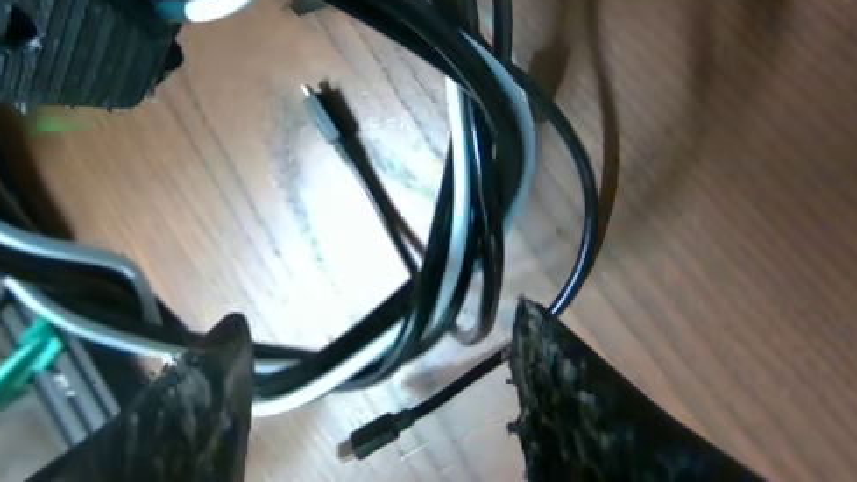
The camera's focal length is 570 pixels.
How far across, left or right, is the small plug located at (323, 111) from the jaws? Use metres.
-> Left: 0.020 m.
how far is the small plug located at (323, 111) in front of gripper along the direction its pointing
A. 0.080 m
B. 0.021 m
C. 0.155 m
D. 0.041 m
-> C.
